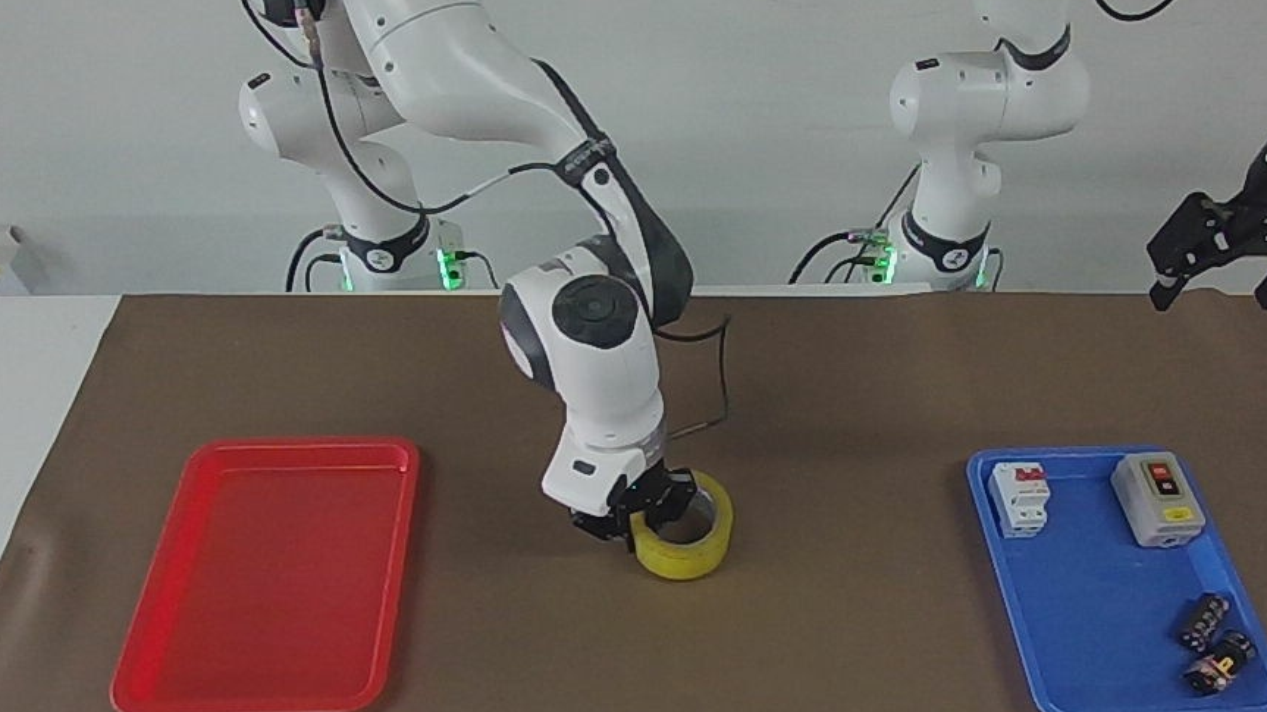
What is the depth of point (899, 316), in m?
1.231
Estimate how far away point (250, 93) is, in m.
1.060
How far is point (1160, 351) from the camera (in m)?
1.197
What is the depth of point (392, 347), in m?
1.182
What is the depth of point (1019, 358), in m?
1.182
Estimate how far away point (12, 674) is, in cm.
90.6
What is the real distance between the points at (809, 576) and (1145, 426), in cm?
48.8
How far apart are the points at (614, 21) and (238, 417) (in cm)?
95.0
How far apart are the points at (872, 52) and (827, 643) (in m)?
1.177
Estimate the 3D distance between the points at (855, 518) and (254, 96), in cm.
86.0
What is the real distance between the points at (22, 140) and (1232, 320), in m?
2.085
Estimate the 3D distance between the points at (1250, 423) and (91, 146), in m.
2.002
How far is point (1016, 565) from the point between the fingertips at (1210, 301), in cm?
35.4
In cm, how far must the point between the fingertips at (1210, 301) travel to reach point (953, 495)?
38.0
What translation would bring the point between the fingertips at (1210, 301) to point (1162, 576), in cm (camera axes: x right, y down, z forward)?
10.4, 25.6, 26.5
